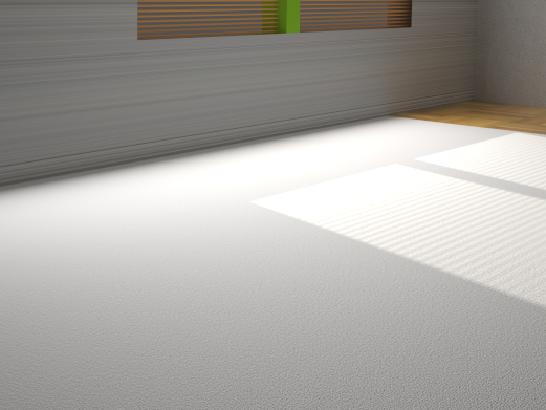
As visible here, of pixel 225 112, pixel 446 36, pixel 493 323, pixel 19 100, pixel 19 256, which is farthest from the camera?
pixel 446 36

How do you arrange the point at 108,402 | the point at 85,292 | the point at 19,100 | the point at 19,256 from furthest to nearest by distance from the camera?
the point at 19,100 > the point at 19,256 > the point at 85,292 > the point at 108,402

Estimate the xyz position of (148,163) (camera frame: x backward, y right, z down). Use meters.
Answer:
(-5.09, -0.68, -0.23)

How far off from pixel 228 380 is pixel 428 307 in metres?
0.78

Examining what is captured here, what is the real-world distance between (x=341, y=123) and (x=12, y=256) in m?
3.52

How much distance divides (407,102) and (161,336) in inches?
190

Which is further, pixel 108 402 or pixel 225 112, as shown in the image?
pixel 225 112

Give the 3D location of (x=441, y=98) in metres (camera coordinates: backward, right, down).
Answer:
(-7.57, 1.39, -0.88)

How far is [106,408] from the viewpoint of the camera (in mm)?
2240

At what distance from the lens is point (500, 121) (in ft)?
22.3

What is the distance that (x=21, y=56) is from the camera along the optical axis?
444 centimetres

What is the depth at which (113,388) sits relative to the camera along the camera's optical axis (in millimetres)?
2344

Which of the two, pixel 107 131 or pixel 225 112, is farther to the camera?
pixel 225 112

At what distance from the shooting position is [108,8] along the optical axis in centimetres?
479

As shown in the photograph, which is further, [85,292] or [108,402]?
[85,292]

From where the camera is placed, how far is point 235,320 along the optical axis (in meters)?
2.79

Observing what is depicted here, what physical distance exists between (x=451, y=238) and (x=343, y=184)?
1045 millimetres

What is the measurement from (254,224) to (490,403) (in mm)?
1727

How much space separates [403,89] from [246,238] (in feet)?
12.4

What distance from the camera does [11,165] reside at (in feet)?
14.8

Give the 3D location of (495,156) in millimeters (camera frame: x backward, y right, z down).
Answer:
(-5374, 1296, -277)

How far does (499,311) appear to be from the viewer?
2862 millimetres

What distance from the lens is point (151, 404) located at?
2.26 m
